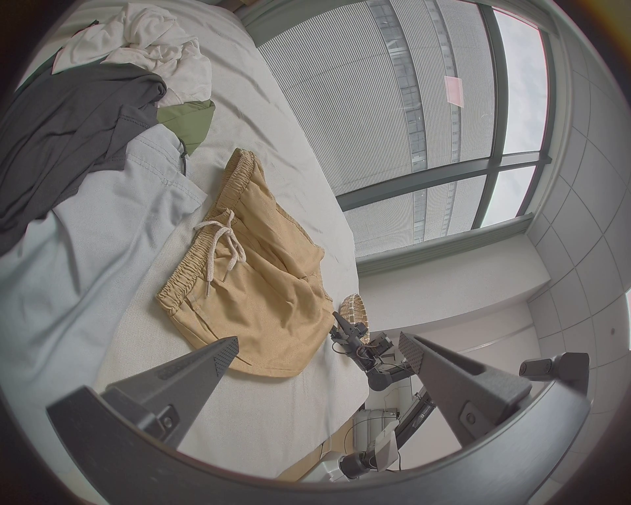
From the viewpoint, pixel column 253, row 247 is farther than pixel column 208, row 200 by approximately 0.05 meters.
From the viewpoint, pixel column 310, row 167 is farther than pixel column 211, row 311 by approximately 0.65 meters.
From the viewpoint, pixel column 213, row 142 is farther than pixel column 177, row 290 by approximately 0.10 meters.
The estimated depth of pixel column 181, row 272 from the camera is 0.17 meters.
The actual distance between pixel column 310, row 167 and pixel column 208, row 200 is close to 0.73 meters.
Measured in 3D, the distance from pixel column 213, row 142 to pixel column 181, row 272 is 0.25 meters.
